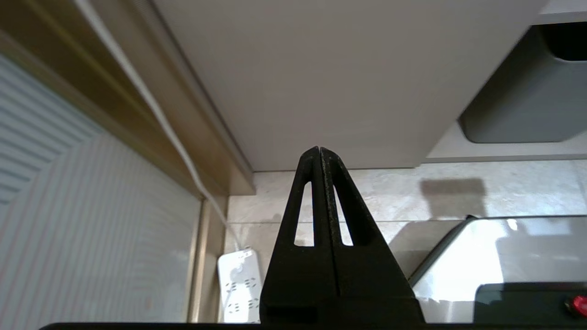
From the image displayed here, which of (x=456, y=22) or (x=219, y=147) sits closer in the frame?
(x=456, y=22)

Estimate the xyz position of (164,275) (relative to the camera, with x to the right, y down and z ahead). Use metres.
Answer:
(-0.202, 0.167, 0.469)

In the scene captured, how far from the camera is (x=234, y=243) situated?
69.4 centimetres

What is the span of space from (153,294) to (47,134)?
0.278m

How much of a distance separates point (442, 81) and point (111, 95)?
0.412m

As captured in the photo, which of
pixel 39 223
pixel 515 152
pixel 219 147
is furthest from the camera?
pixel 515 152

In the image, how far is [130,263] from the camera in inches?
15.05

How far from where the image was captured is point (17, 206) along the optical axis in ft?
0.787

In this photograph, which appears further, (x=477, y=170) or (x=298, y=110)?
(x=477, y=170)

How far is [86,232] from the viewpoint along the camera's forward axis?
310 mm

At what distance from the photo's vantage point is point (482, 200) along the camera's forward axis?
2.200 feet

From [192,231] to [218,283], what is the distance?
0.153m

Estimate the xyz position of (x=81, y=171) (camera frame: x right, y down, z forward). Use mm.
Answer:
(-217, 0, 305)

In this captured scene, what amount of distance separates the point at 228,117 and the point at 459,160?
0.542 metres

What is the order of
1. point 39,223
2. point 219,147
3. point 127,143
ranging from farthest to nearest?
point 219,147, point 127,143, point 39,223

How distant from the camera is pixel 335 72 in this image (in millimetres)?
386

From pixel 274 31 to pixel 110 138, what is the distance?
228mm

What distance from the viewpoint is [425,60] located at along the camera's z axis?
36.2cm

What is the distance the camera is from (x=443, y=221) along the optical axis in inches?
26.01

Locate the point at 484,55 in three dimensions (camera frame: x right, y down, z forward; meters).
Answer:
(0.232, -0.139, 0.352)

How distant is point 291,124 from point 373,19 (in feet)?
0.782

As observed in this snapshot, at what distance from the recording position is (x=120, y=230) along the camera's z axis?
36.4 cm

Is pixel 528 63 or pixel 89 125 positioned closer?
pixel 89 125
